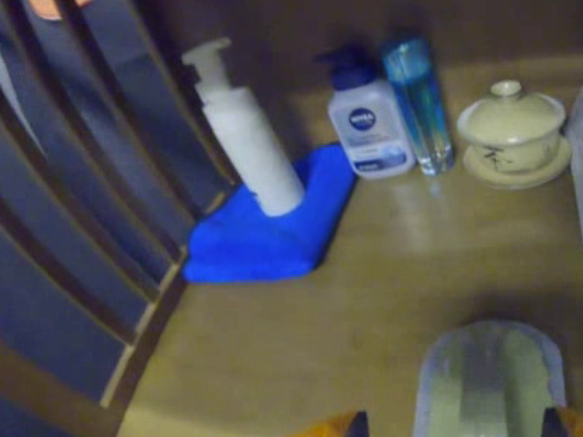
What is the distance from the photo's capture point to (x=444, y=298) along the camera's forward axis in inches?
10.69

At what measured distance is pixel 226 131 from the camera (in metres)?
0.369

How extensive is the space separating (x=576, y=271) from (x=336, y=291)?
0.167 metres

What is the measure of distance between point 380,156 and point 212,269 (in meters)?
0.184

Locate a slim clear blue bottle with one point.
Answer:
[417,103]

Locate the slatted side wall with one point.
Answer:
(17, 148)

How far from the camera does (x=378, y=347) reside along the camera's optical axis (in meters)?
0.265

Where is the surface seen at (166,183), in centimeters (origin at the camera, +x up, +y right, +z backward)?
(3.7, -12.1, -41.6)

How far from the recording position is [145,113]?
403 millimetres

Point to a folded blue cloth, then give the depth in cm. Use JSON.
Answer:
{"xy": [263, 229], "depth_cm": 38.9}

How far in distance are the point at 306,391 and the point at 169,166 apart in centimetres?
27.0

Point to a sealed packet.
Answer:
[486, 425]

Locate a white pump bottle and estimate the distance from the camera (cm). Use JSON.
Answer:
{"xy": [246, 131], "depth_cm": 36.9}

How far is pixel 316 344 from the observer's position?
0.951 feet

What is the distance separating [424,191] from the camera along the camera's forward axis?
0.371 metres

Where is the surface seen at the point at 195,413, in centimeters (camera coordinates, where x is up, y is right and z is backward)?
(-15.0, -7.9, -28.7)

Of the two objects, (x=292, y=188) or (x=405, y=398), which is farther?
(x=292, y=188)

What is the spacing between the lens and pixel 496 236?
0.962 ft

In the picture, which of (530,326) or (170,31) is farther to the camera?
(170,31)

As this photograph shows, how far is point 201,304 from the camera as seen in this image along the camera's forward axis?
0.380 meters

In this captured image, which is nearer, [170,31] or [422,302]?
[422,302]

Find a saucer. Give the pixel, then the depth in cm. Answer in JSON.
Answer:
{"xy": [517, 179], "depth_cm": 30.6}

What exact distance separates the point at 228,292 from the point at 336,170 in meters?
0.159
